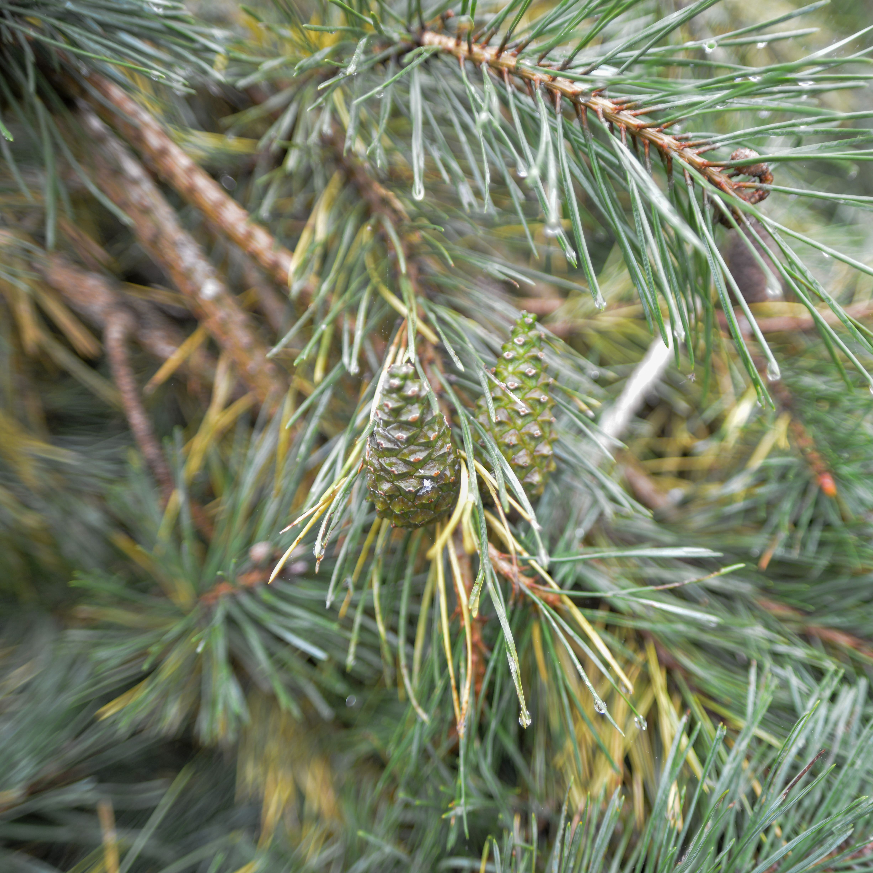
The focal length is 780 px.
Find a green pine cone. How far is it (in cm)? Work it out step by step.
Location: (524, 407)
Opposite edges: (519, 316), (531, 496)
Span in pixels = sqrt((531 - 519)**2 + (496 - 316)**2) = 180 px
Real span ~ 4.4 cm
Distance from the camera = focal length * real span / span in pixels = 780 * 4.4 / 180 = 19.1 cm
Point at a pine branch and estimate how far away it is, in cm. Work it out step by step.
Location: (593, 104)
Opposite edges: (426, 30), (766, 193)
Span in pixels = sqrt((766 - 426)**2 + (193 - 30)**2) = 377 px
Real span ~ 9.0 cm
Distance from the camera = focal length * real span / span in pixels = 780 * 9.0 / 377 = 18.6 cm
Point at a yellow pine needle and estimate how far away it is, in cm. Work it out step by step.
Location: (468, 638)
Opposite edges: (452, 541), (463, 734)
Span in pixels = sqrt((463 - 452)**2 + (734 - 541)**2) = 193 px
Real span ~ 4.7 cm
Distance from the camera = focal length * real span / span in pixels = 780 * 4.7 / 193 = 19.0 cm
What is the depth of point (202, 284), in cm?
27.0
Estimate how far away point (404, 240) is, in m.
0.233
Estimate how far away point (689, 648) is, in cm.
24.5
